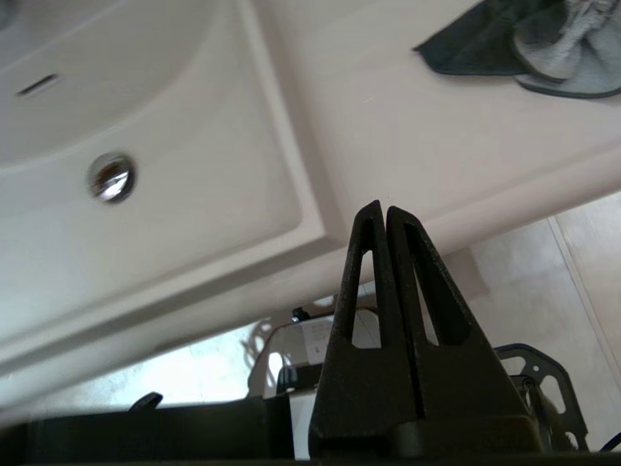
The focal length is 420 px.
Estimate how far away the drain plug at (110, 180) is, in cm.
56.5
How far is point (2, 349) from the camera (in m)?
0.445
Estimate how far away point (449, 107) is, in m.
0.390
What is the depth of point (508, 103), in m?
0.377
